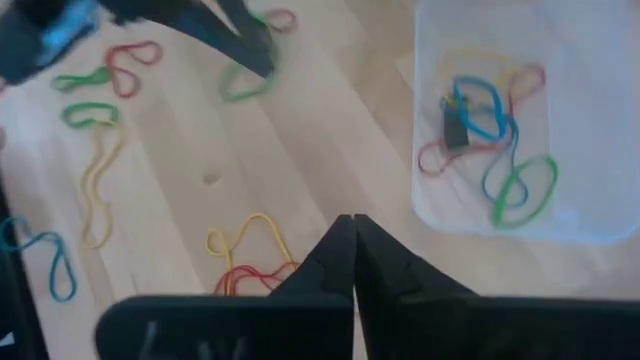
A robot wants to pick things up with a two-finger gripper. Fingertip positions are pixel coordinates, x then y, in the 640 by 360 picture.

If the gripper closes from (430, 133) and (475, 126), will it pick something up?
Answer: Yes

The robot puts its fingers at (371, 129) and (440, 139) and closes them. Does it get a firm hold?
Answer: No

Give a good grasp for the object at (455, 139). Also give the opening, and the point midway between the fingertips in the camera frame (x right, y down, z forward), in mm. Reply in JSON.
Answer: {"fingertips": [[429, 116], [476, 121]], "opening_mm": 42, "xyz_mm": [127, -55, 307]}

